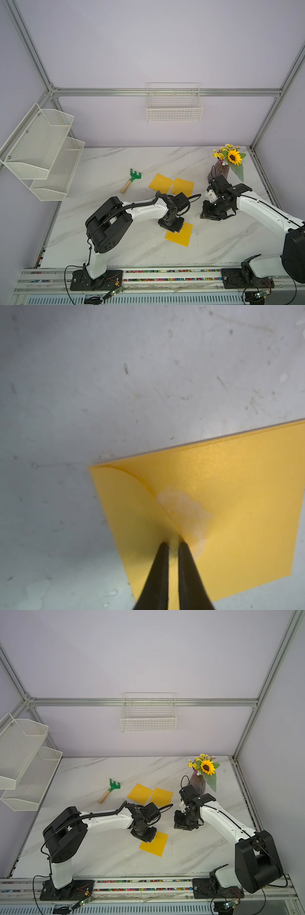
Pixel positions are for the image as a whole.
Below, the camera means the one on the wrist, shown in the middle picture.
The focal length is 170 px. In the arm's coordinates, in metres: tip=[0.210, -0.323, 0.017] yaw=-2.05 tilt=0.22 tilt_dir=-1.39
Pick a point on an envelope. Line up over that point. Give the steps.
Envelope: pixel (252, 489)
Spot straight below the gripper: (175, 548)
Offset right in the picture ≈ 0.044 m
Offset up in the picture ≈ 0.031 m
Picture right, in the arm's axes = (cos(yaw), sin(yaw)) = (cos(-2.05), sin(-2.05)) = (-0.461, -0.887)
Picture up, in the arm's axes = (-sin(yaw), cos(yaw)) = (0.887, -0.461)
Move = offset right × picture right + offset up × picture up = 0.044 × (-0.461, -0.887) + 0.031 × (0.887, -0.461) = (0.007, -0.053) m
Goal = tip + move = (0.210, -0.323) + (0.007, -0.053) = (0.217, -0.376) m
Length of the move = √(0.007² + (-0.053)²) = 0.053 m
Lined up before moving (within 0.02 m)? 0.053 ≥ 0.02, so no
